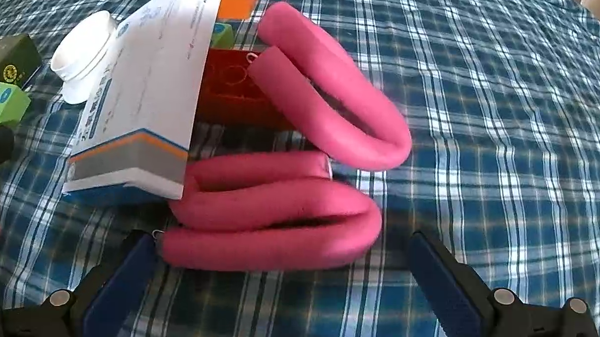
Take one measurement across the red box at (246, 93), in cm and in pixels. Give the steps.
Physical size ≈ 3.5 cm
Endpoints: (244, 125), (251, 52)
Size in the image = √((251 - 244)² + (125 - 52)²) = 73 px
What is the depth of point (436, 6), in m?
0.212
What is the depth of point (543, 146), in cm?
13.4
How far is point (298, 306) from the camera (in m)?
0.101
